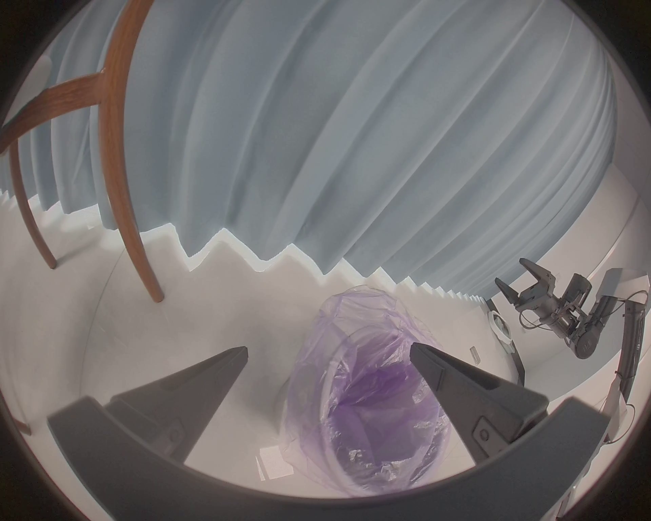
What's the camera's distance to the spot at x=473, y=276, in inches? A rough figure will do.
Approximately 38 in.
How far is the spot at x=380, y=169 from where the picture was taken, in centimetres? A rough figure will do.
Around 36 cm.
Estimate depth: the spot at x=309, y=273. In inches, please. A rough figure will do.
Estimated at 23 in.
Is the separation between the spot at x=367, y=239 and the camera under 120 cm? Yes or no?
Yes.
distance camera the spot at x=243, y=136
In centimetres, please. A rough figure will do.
Around 28 cm.
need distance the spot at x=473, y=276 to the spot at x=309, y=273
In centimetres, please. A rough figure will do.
I get 114 cm.
